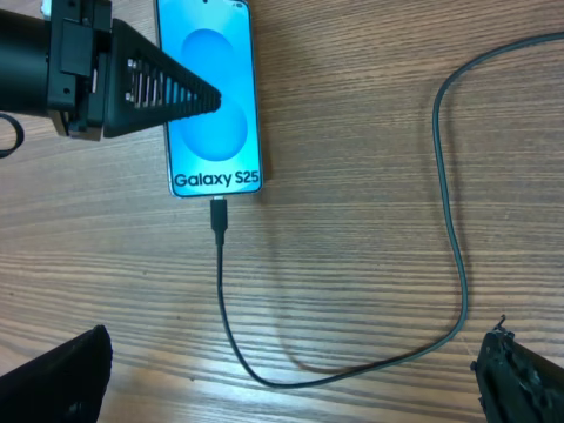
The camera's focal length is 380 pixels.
<question>is point <46, 230> more distant from the lens than point <380, 138>
a: Yes b: No</question>
<answer>a</answer>
<question>Please tell me the depth of point <112, 114> as seen from the camera.
a: 227 millimeters b: 160 millimeters</question>
<answer>a</answer>
<question>Please give distance of point <380, 138> from point <266, 156>.
a: 41 millimeters b: 90 millimeters</question>
<answer>b</answer>
<question>How far from the camera would you say point <491, 207> is?
a: 137 millimeters b: 76 millimeters c: 248 millimeters d: 42 millimeters</question>
<answer>c</answer>
<question>Not the pixel distance, the real one: how far is point <112, 114> from point <491, 207>?
a: 409 millimeters b: 247 millimeters</question>
<answer>b</answer>
